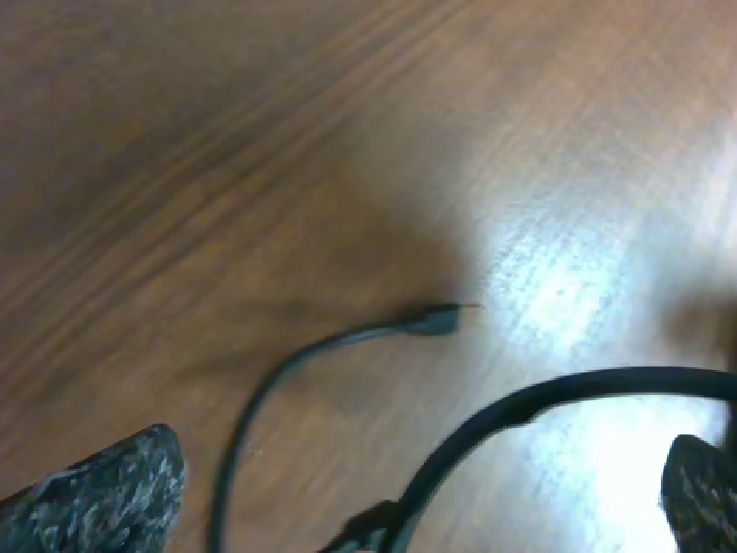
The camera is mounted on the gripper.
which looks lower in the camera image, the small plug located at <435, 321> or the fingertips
The fingertips.

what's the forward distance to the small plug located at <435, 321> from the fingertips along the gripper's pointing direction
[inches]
5.7 in.

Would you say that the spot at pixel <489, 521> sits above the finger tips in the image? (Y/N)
N.

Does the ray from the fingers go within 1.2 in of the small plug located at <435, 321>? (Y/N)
N.

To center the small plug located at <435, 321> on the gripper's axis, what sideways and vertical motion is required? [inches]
0.1 in to the right, 2.2 in down.

